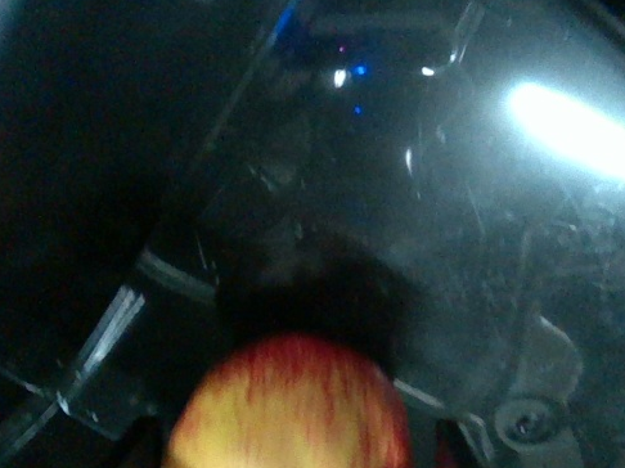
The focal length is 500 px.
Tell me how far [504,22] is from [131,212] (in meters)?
0.126

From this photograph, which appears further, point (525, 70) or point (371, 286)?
point (371, 286)

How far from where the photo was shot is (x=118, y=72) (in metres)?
0.148

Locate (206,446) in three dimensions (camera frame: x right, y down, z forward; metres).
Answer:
(-0.025, 0.051, 0.117)

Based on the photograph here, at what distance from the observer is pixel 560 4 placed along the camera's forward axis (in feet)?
0.433

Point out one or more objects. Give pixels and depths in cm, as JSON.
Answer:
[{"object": "apple", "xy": [287, 455], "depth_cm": 11.0}]

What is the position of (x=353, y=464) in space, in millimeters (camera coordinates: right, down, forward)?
(9, 53, 111)

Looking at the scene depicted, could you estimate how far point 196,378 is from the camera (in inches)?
7.37

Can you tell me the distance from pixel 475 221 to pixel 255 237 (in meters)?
0.070

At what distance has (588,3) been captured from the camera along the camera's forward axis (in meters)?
0.131

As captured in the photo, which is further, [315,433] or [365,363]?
[365,363]

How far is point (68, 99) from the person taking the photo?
0.486 feet

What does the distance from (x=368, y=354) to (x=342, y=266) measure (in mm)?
35

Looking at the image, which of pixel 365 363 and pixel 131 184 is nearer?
pixel 365 363

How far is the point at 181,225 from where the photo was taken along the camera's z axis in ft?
0.544

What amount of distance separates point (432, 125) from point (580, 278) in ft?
0.229

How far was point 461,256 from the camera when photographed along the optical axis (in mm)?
159

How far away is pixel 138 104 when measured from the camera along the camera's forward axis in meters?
0.152
